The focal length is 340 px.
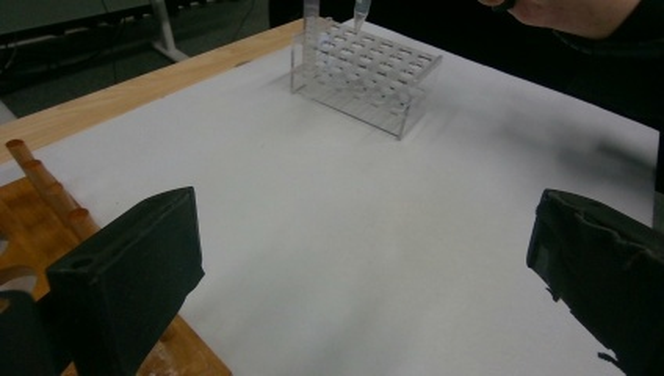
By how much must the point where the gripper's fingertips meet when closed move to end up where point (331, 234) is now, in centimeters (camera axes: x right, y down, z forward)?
(-1.0, 3.0, 17.1)

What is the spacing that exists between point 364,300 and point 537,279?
0.473ft

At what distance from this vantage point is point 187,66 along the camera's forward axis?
0.49 m

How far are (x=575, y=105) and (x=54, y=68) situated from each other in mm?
1989

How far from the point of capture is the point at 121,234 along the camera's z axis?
6.6 centimetres

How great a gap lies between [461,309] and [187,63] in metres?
0.48

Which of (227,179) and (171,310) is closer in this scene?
(171,310)

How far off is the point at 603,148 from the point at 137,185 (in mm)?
517

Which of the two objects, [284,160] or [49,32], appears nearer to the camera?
[284,160]

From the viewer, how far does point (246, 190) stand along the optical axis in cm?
31.0

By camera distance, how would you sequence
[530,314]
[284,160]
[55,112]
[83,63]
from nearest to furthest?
[530,314] < [284,160] < [55,112] < [83,63]

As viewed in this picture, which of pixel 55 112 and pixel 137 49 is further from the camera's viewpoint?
pixel 137 49

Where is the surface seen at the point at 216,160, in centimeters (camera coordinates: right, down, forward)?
(-11.3, -2.8, 33.3)

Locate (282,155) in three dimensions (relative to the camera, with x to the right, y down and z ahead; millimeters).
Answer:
(-50, -33, 348)

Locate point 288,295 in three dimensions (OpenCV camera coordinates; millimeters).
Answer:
(-31, 76, 243)

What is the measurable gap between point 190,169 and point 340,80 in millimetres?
191

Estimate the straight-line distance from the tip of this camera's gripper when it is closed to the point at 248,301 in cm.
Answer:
15.8

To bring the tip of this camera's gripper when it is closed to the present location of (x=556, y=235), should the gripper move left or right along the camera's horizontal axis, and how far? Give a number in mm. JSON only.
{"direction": "right", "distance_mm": 41}

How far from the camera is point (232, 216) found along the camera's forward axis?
0.942ft

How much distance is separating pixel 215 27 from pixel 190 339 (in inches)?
86.44

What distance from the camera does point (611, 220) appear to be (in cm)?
6.7

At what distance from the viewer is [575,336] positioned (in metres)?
0.24

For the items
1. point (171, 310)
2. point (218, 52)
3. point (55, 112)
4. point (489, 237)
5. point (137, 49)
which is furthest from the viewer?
point (137, 49)

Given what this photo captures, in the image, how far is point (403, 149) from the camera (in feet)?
1.23

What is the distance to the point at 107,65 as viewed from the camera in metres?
1.60

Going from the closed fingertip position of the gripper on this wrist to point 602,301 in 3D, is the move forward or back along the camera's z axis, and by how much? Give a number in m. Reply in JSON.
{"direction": "back", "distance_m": 0.048}

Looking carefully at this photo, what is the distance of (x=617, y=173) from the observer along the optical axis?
0.38m
